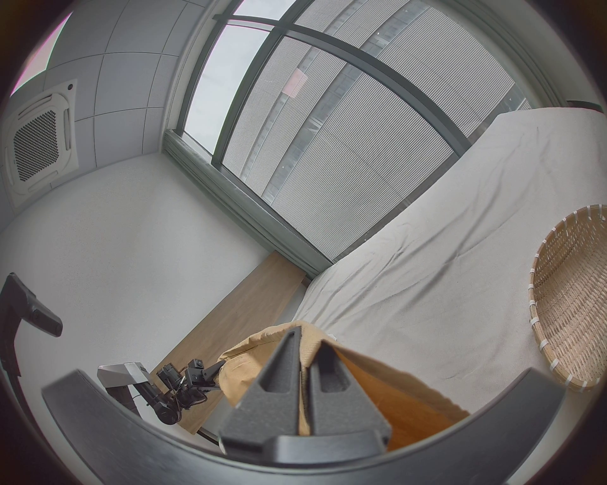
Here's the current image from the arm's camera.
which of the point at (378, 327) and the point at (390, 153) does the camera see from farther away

The point at (390, 153)

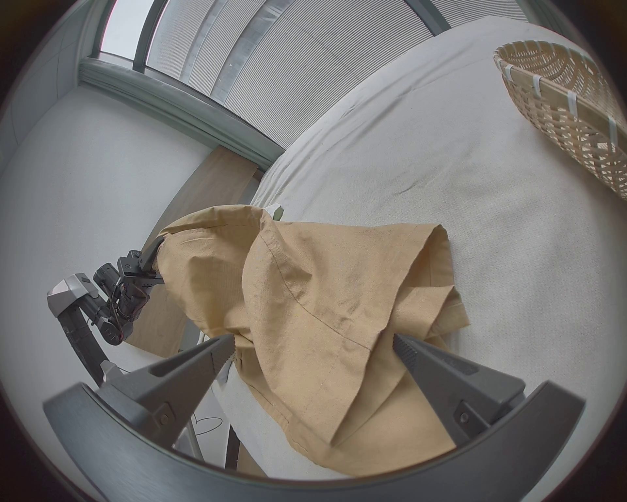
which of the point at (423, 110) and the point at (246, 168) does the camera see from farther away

The point at (246, 168)

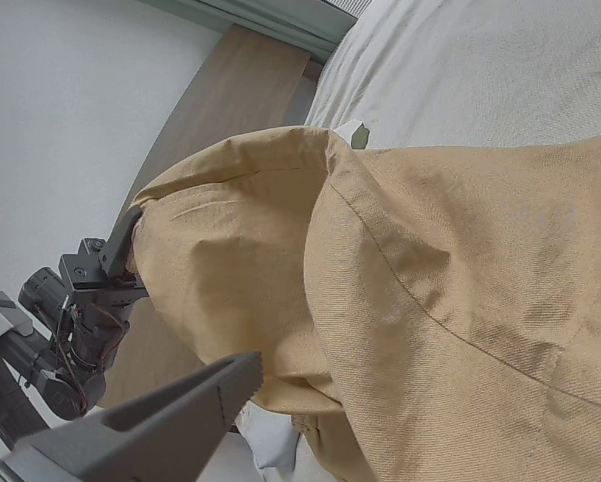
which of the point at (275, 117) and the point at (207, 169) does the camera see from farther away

The point at (275, 117)

